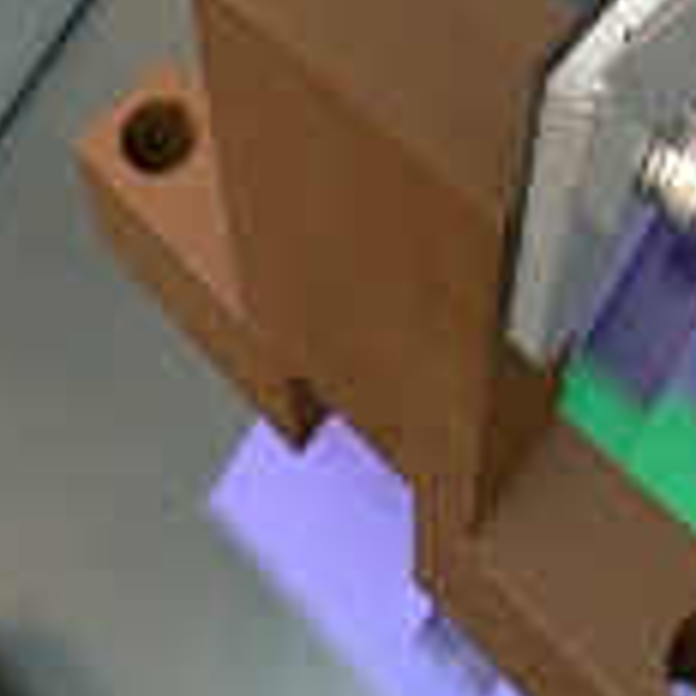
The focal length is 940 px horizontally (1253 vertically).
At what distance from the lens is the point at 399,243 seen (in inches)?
5.46

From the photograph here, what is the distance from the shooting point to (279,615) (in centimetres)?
44.6

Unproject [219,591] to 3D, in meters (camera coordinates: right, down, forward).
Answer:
(-0.063, 0.088, 0.455)

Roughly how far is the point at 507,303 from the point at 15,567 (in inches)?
15.95

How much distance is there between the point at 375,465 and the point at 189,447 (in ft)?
0.390

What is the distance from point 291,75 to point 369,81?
0.52 inches

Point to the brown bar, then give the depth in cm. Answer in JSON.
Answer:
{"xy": [423, 315], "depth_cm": 14.4}

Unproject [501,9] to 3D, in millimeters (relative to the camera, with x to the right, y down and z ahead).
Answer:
(22, -37, 137)

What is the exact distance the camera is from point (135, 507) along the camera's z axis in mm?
472

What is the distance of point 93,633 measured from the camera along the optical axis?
0.462m

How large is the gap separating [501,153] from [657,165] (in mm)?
21

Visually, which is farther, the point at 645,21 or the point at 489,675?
the point at 489,675

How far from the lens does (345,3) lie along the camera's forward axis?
0.454 feet

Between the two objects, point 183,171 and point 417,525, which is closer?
point 417,525

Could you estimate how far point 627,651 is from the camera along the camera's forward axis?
0.168 meters

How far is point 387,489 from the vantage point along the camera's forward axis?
1.297 feet

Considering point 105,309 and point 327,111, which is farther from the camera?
point 105,309

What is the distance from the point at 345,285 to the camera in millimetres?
159
